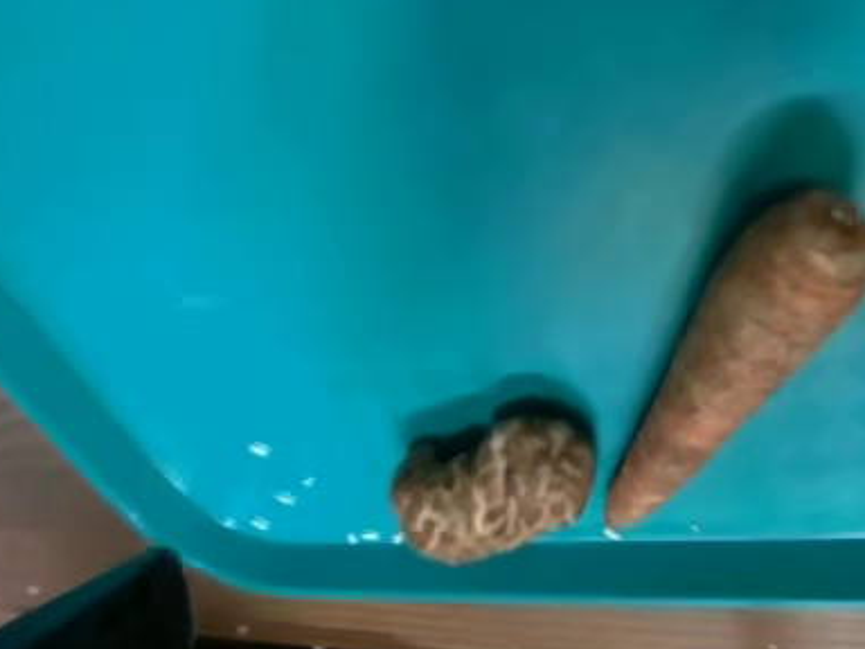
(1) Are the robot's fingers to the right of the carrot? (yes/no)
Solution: No.
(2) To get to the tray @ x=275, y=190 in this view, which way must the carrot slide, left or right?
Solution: Left.
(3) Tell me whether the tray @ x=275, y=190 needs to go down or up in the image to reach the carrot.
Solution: Down.
